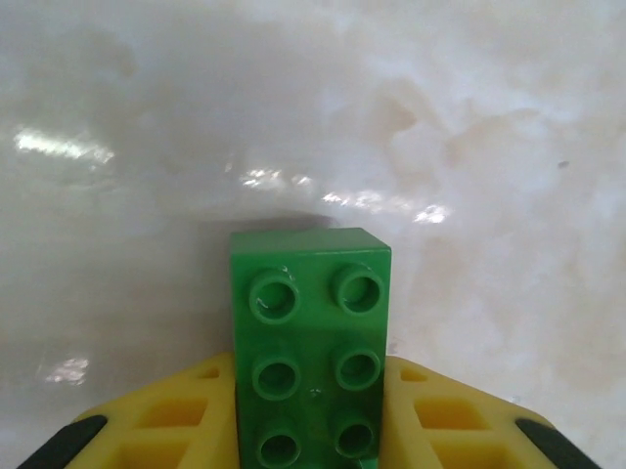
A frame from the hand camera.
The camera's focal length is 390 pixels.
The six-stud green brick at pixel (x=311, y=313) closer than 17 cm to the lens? Yes.
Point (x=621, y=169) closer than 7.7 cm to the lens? No.
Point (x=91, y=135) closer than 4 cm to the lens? No.
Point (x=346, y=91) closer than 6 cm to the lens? No.
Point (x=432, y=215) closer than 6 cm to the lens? No.
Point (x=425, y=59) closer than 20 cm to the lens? Yes.
